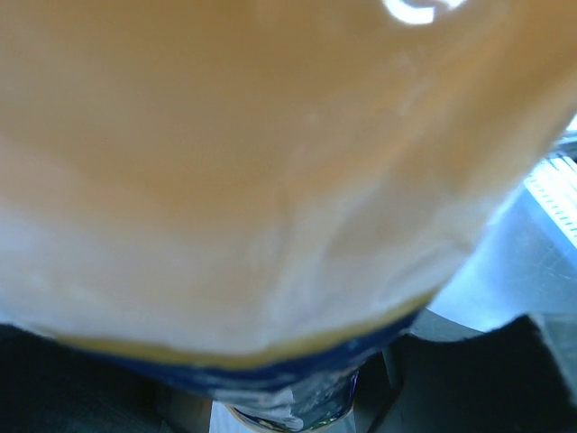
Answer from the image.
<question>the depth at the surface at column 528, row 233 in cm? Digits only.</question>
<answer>51.6</answer>
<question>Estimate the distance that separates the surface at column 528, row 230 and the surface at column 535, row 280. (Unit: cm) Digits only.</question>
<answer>8.2</answer>
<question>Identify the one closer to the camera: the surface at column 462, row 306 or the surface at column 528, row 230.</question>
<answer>surface at column 462, row 306</answer>
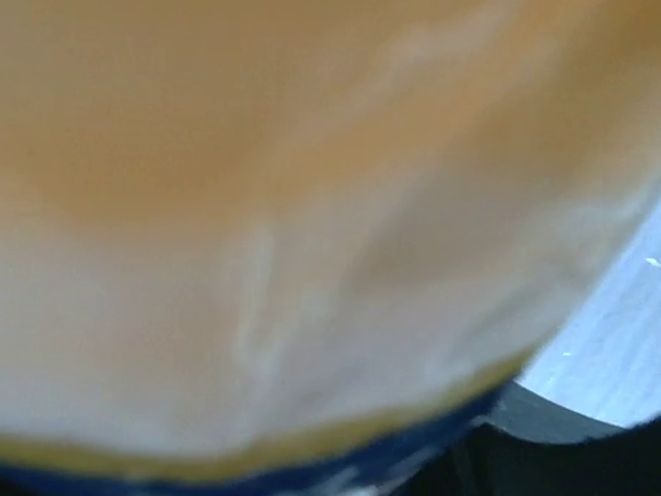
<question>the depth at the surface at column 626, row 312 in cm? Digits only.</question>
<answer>44.2</answer>
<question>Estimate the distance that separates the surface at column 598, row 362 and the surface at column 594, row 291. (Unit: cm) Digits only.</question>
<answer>5.7</answer>
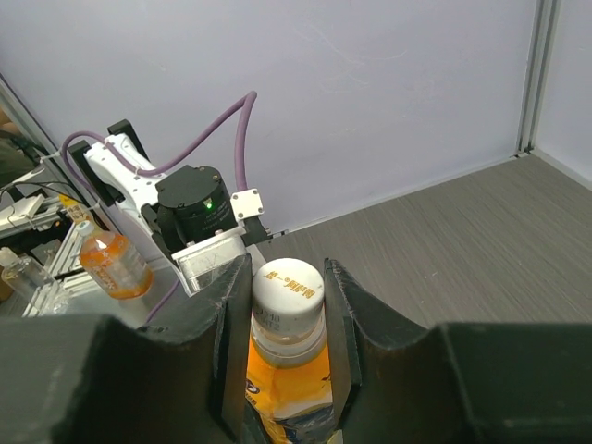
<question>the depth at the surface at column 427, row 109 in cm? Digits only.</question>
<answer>80.6</answer>
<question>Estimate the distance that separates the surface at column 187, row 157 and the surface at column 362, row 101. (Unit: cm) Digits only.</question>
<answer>39.1</answer>
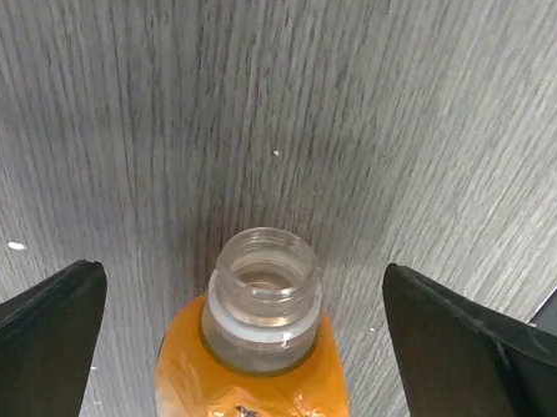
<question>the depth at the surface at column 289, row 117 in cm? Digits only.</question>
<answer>12.9</answer>
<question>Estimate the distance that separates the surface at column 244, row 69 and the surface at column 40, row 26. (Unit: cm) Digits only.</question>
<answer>4.9</answer>
